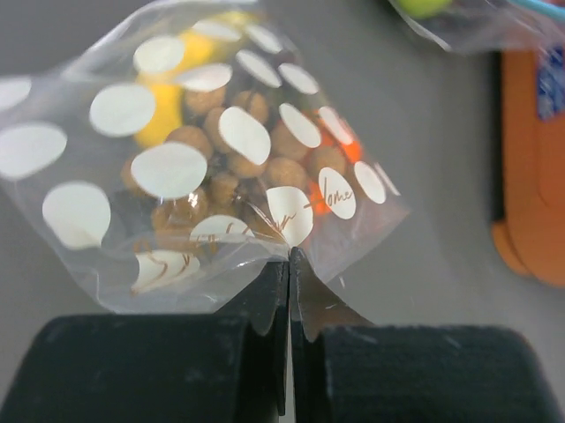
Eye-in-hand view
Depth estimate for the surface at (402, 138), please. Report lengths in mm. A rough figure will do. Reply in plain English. The surface at (402, 138) lies at roughly 355 millimetres from the camera.
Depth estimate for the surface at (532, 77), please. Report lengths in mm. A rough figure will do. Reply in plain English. The surface at (532, 77) lies at roughly 351 millimetres from the camera.
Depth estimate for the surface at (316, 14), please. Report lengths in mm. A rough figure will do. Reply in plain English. The surface at (316, 14) lies at roughly 342 millimetres from the camera.
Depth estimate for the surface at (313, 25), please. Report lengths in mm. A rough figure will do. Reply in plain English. The surface at (313, 25) lies at roughly 339 millimetres from the camera.
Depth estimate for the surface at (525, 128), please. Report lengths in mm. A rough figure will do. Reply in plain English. The surface at (525, 128) lies at roughly 349 millimetres from the camera.
